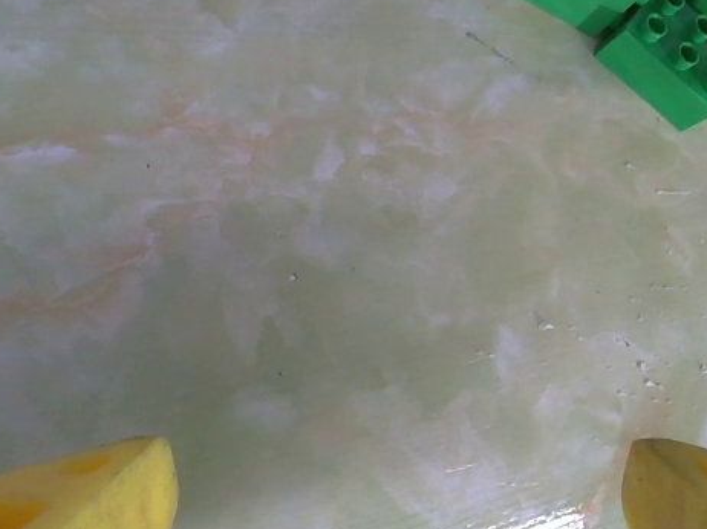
left or right the green plastic block at pixel (658, 52) ... Right
end effector to the green plastic block at pixel (658, 52) axial ... 160 mm
